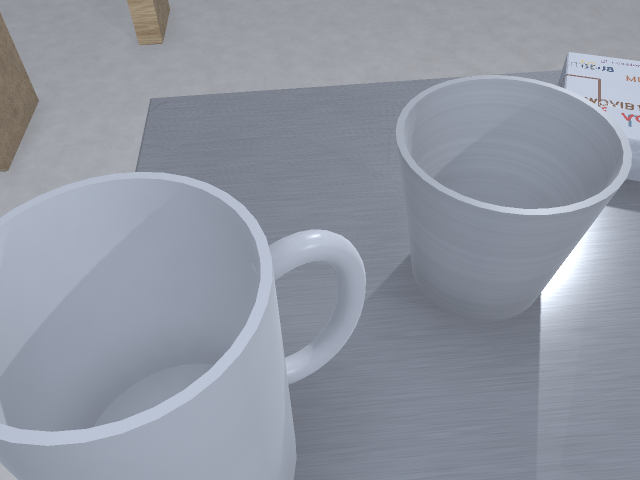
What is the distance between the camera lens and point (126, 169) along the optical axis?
5.373 ft

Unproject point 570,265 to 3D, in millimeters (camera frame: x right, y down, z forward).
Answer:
(124, 13, 289)

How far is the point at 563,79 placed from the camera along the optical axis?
365mm

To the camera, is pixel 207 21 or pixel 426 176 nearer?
pixel 426 176

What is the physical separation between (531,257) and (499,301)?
3.5cm

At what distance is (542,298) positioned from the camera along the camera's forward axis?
27.5cm

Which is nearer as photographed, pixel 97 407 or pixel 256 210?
pixel 97 407

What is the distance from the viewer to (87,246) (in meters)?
0.19

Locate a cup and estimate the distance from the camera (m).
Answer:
(504, 166), 0.282 m

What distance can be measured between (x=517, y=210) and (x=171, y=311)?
0.433ft

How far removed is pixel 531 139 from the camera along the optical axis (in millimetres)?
268

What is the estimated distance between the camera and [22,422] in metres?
0.18

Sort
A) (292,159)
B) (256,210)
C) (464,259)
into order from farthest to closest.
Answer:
1. (292,159)
2. (256,210)
3. (464,259)

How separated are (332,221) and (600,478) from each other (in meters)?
0.17

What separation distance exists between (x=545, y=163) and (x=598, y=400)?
0.10m

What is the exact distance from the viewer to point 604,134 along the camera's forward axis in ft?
0.78

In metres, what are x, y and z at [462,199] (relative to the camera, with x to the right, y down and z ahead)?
(0.050, -0.014, 0.205)

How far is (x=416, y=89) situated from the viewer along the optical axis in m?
0.40
